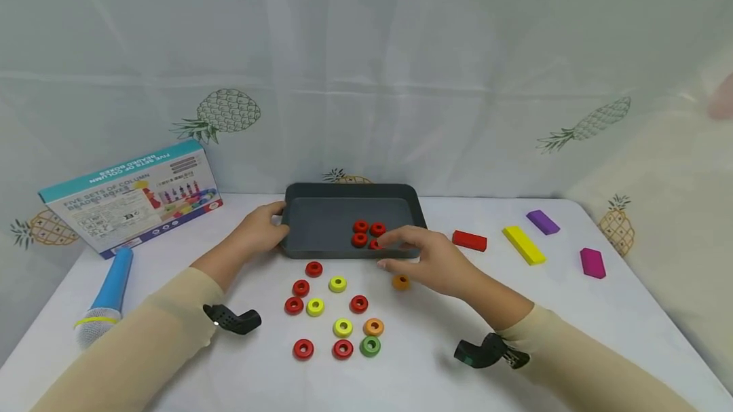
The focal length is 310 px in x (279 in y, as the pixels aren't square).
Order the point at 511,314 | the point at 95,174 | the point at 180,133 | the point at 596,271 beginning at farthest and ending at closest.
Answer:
the point at 596,271, the point at 180,133, the point at 95,174, the point at 511,314

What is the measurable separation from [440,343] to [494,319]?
0.399ft

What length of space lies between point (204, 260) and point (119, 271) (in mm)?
199

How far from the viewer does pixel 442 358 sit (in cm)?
45.2

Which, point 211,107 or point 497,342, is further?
point 211,107

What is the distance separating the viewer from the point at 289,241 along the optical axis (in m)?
0.565

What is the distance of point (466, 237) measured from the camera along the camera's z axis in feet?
2.029

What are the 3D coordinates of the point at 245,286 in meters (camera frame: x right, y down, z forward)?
(-0.198, 0.146, 0.491)

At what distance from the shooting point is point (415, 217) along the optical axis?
0.645m

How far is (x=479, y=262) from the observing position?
588mm

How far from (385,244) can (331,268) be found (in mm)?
150

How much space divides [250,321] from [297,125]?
330mm

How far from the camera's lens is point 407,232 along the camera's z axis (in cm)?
43.2

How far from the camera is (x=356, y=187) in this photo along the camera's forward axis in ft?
2.199

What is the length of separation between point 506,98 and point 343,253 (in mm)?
382

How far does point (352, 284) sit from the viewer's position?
52.9 cm

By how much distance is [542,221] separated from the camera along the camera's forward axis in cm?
66.4

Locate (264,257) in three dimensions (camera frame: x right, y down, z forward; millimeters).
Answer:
(-180, 100, 533)

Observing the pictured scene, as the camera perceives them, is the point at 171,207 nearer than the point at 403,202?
Yes

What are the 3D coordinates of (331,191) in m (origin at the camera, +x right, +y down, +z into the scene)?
(-0.076, -0.035, 0.661)

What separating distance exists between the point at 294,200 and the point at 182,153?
9.30 inches

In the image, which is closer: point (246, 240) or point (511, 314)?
point (511, 314)

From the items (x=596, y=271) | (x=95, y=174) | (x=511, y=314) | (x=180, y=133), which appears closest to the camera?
(x=511, y=314)
